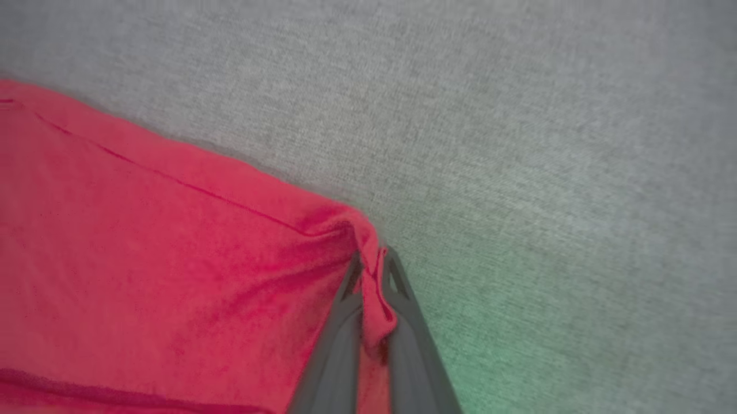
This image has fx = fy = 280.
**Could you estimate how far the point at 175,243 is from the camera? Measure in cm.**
Around 10.6 cm.

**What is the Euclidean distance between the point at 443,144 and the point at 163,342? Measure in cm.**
Around 12.9 cm.

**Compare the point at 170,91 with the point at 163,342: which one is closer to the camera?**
The point at 163,342.

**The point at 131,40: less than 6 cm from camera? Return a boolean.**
False

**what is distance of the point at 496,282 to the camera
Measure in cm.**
Around 10.8 cm.

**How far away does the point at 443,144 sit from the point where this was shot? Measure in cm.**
Around 11.5 cm.

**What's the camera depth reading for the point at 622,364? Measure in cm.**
Around 10.4 cm.

